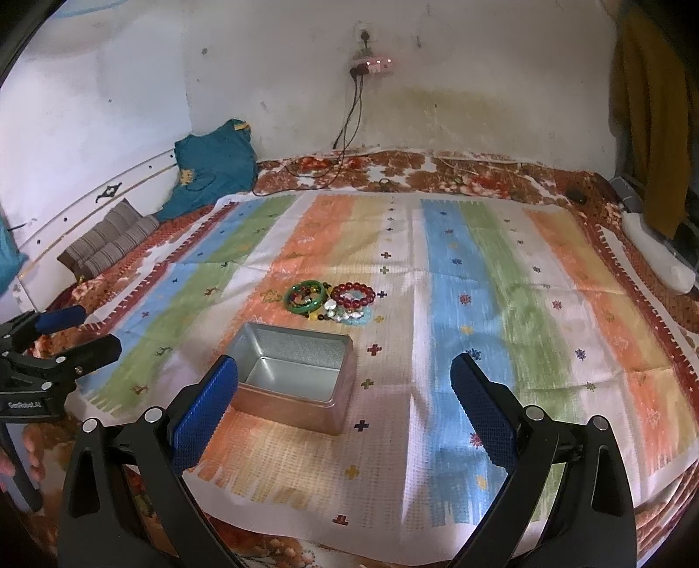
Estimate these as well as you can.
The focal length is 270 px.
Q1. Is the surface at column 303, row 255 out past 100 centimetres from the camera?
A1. No

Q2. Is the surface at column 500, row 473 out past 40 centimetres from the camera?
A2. No

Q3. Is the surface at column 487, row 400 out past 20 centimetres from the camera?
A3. No

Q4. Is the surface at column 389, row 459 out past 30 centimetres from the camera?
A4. No

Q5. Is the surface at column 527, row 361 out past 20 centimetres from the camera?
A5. Yes

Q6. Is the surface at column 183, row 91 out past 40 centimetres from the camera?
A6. Yes

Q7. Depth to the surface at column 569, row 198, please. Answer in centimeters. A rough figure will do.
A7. 70 centimetres

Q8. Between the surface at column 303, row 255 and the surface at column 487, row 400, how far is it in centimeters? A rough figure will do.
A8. 51 centimetres

